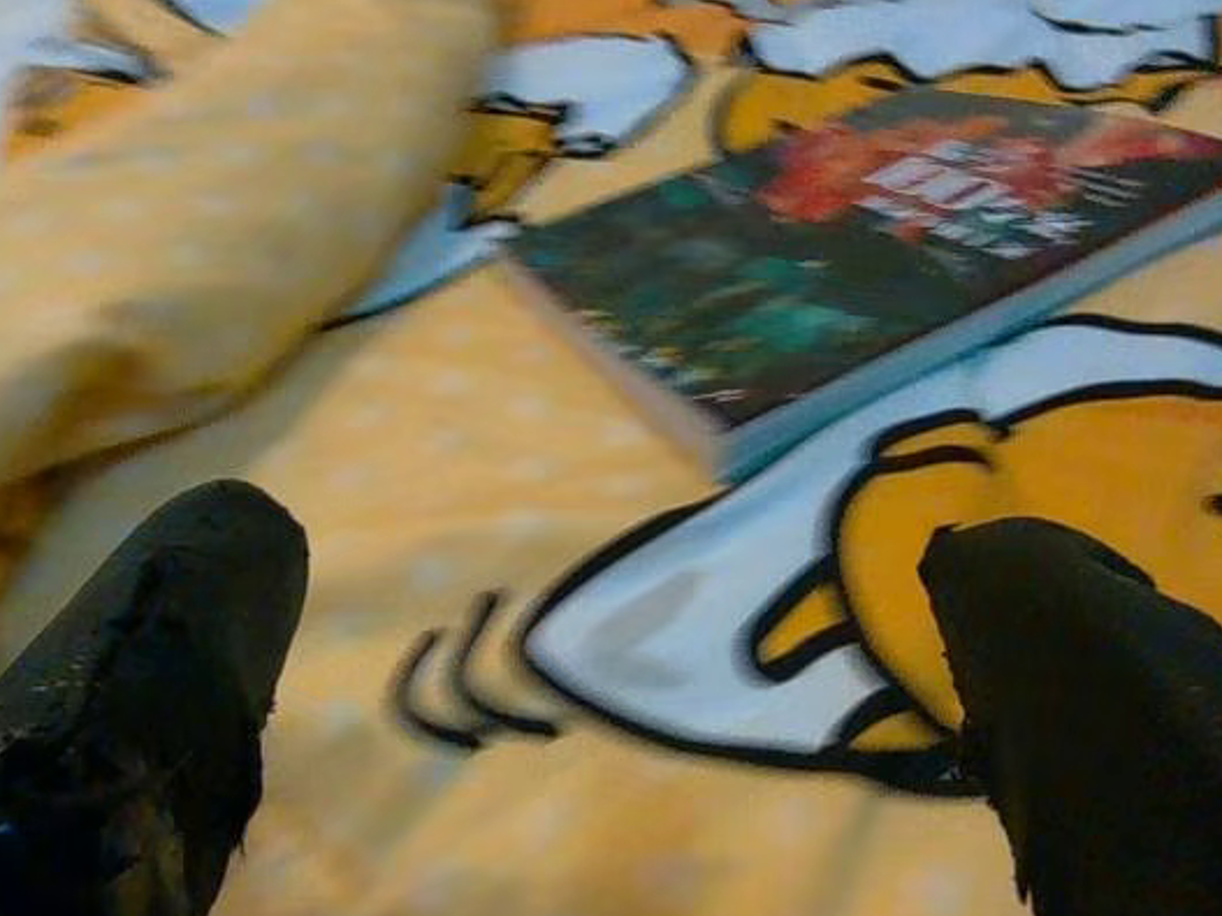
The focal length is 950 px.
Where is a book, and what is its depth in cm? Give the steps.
Location: (780, 284)
Endpoints: (599, 365), (1218, 140)
Size in pixels = √((1218 - 599)² + (365 - 140)²) = 659 px
Physical size ≈ 20.5 cm
Depth = focal length · physical size / size in pixels = 950 · 20.5 / 659 = 29.6 cm
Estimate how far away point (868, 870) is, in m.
0.179
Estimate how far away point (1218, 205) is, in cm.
27.6
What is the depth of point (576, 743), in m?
0.210
